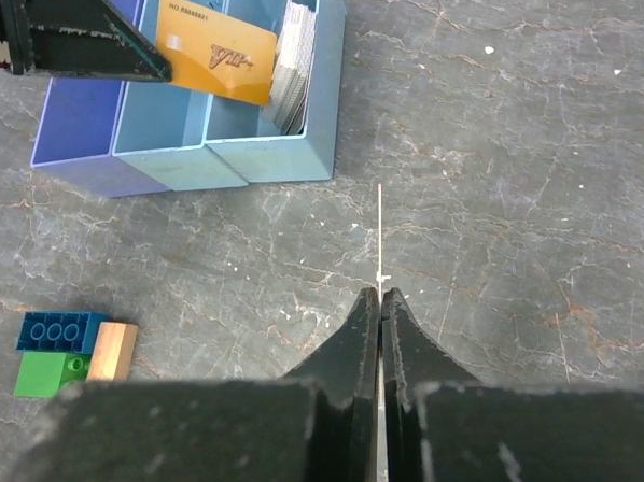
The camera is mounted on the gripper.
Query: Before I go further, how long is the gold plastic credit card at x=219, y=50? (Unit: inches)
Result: close to 3.0 in
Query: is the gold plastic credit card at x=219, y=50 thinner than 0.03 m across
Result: Nope.
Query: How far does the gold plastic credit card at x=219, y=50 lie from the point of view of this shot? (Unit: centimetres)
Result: 31.1 cm or so.
